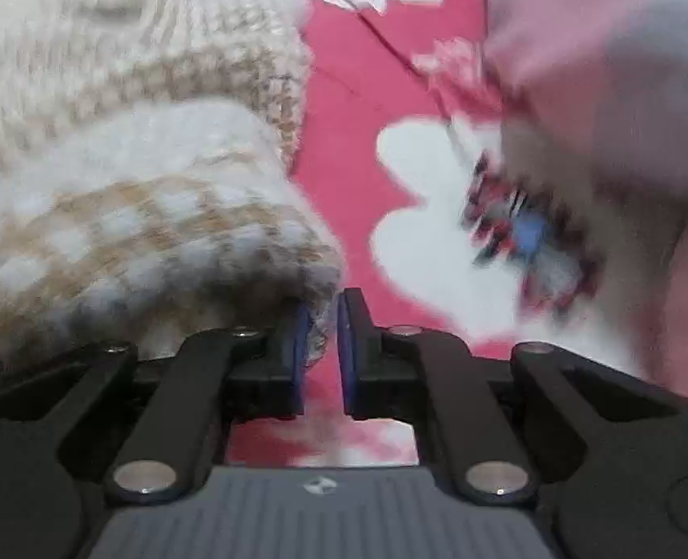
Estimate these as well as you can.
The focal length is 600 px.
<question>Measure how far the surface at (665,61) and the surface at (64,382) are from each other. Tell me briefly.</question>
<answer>The 3D distance between the surface at (665,61) and the surface at (64,382) comes to 22.5 centimeters.</answer>
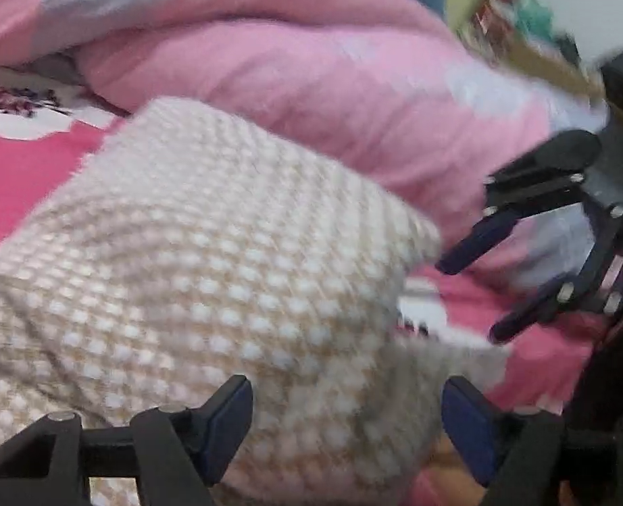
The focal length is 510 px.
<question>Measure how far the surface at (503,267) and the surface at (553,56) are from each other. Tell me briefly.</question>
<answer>The 3D distance between the surface at (503,267) and the surface at (553,56) comes to 140.1 centimeters.</answer>
